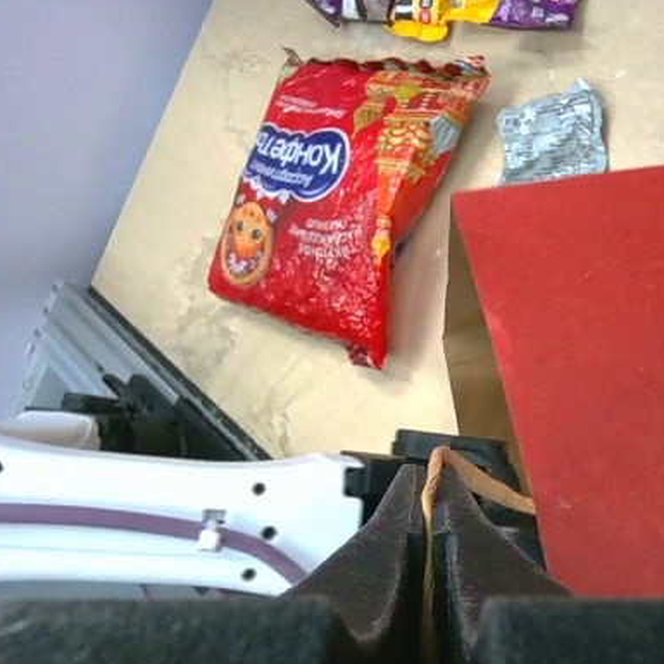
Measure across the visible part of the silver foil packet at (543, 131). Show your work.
Real span ≈ 6.9 cm
Endpoints: (502, 136), (602, 125)
Span in pixels = √((602 − 502)² + (136 − 125)²) = 101 px
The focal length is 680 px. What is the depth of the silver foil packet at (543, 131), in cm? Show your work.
Depth = focal length × real span / span in pixels = 680 × 6.9 / 101 = 46.5 cm
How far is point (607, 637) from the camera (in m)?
0.03
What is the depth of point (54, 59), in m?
0.65
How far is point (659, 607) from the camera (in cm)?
3.4
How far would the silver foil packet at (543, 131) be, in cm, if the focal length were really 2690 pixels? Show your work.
Depth = focal length × real span / span in pixels = 2690 × 6.9 / 101 = 183.8 cm
